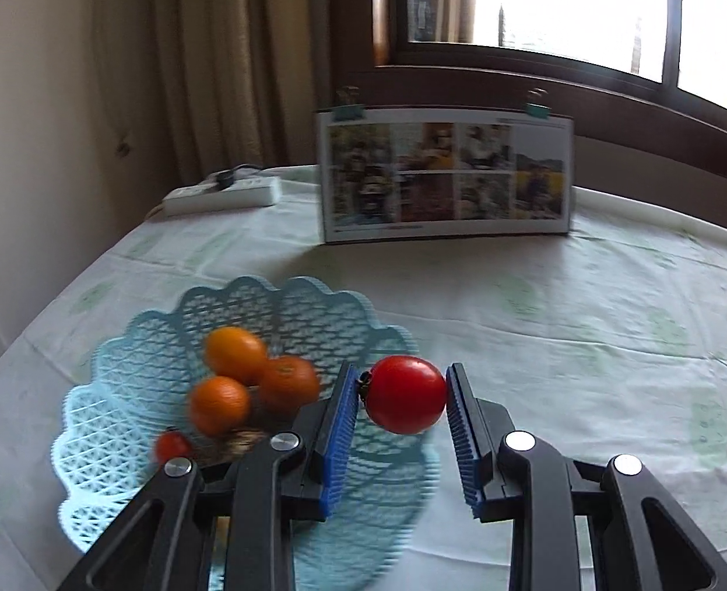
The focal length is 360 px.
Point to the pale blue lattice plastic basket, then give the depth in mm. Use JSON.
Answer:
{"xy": [129, 463], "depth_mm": 169}

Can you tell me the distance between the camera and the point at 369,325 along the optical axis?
20.9 centimetres

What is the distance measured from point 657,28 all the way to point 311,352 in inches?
42.24

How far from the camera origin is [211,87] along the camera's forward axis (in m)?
0.658

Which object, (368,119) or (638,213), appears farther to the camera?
(638,213)

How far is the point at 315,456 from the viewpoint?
0.075 metres

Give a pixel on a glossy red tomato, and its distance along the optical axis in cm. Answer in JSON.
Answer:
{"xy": [406, 396], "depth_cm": 11.5}

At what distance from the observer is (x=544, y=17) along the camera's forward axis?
617 millimetres

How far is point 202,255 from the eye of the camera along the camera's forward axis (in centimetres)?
38.3

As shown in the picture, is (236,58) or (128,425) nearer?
(128,425)

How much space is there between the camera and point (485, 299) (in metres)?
0.297

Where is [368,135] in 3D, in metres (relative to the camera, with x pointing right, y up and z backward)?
(0.002, 0.165, -0.344)

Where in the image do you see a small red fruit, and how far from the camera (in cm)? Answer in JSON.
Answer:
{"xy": [173, 447], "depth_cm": 17.3}

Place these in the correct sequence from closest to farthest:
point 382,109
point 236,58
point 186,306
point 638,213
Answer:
1. point 186,306
2. point 382,109
3. point 638,213
4. point 236,58

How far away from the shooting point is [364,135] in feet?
1.130

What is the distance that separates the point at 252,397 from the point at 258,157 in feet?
2.175

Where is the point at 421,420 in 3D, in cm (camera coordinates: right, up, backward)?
(1.9, -4.3, -11.7)

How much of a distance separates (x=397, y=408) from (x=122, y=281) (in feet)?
1.269

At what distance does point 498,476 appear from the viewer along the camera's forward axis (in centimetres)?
6.8

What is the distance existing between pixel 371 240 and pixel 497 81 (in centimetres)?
52.9
